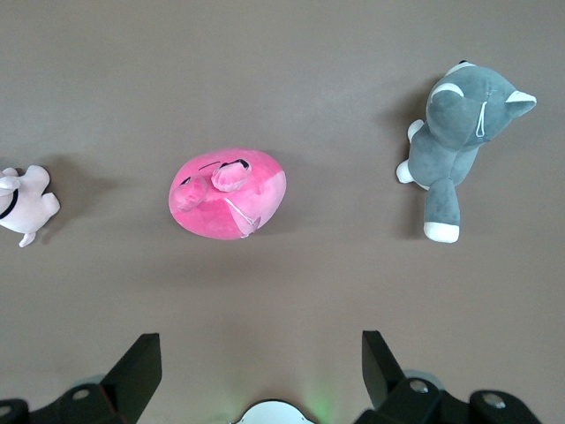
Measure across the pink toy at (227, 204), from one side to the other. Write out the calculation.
True span ≈ 14.1 cm
Opposite edges: (227, 148), (227, 238)
Span in pixels = 238 - 148 = 90 px
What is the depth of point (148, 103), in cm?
60.9
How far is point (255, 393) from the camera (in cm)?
71.1
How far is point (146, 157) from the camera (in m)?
0.63
